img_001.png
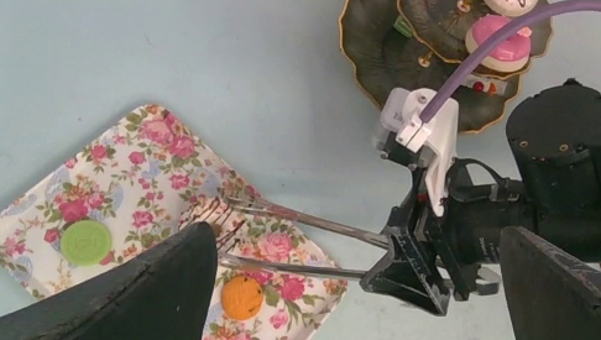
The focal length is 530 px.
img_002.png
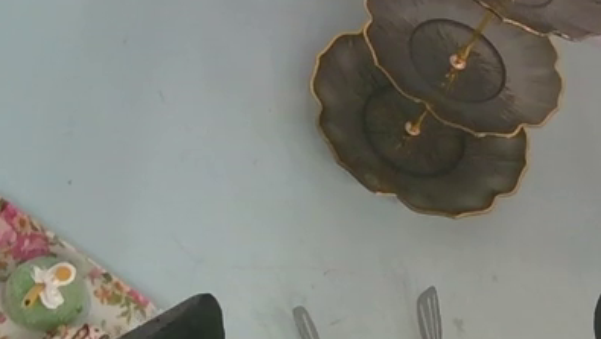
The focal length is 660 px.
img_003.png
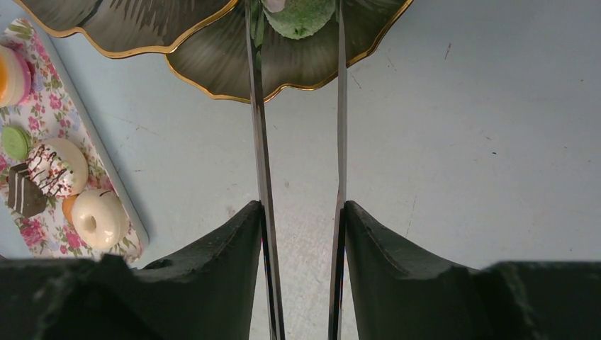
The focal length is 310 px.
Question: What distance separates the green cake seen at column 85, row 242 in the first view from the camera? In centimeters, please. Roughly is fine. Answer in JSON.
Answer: {"estimate_cm": 54}

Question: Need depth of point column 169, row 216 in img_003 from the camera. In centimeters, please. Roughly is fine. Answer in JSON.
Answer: {"estimate_cm": 34}

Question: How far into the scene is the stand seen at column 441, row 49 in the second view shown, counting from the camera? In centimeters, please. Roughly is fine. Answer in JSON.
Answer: {"estimate_cm": 61}

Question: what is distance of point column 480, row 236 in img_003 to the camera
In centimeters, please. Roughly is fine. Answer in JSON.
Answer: {"estimate_cm": 23}

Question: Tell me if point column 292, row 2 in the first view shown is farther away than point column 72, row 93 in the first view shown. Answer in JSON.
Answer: {"estimate": true}

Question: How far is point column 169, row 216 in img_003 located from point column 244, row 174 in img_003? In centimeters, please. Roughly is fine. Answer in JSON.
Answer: {"estimate_cm": 11}

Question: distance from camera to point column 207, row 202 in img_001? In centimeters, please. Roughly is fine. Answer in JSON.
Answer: {"estimate_cm": 57}

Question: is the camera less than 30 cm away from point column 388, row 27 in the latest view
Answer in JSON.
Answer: {"estimate": true}

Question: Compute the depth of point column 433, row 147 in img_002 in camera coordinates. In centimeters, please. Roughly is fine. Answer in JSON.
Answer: {"estimate_cm": 71}

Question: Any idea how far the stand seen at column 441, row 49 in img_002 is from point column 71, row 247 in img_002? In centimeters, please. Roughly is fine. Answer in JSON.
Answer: {"estimate_cm": 36}

